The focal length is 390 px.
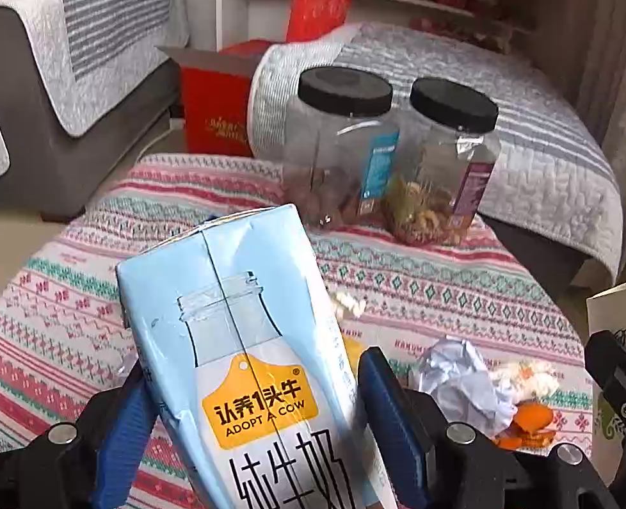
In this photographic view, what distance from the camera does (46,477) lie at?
53mm

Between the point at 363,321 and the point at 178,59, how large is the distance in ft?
2.238

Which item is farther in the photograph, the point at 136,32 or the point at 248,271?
the point at 136,32

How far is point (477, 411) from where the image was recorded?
221 millimetres

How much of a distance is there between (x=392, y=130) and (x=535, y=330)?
25.2 centimetres

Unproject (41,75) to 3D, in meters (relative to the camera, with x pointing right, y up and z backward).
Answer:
(-0.461, 0.319, -0.516)

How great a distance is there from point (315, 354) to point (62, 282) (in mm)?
345

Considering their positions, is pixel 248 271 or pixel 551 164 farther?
pixel 551 164

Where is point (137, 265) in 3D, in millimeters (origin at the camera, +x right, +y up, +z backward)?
(-43, -3, -89)

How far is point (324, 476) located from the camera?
94 mm

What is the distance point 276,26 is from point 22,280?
1197mm

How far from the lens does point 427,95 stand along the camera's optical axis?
34.3cm

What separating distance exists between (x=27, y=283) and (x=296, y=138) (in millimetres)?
315

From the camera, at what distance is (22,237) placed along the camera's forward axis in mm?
724

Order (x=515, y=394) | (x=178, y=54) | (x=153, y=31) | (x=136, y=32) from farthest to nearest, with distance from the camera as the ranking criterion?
(x=153, y=31) → (x=136, y=32) → (x=178, y=54) → (x=515, y=394)

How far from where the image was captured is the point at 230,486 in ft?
0.288

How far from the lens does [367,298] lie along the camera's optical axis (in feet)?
1.202

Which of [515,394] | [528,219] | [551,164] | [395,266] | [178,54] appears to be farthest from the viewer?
[178,54]

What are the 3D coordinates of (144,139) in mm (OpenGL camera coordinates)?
(-479, 337, -1031)

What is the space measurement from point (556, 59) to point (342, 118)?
892mm

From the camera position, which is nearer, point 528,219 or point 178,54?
point 528,219

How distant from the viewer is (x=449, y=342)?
284mm

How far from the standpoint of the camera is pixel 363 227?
441 mm
